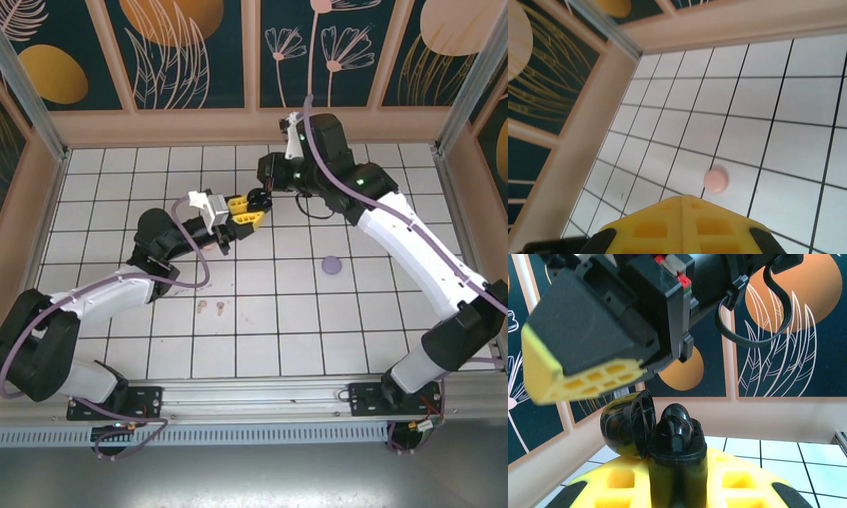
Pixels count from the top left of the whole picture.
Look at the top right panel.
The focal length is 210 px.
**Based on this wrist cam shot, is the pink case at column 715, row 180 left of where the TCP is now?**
No.

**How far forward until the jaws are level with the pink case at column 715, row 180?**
259 mm.

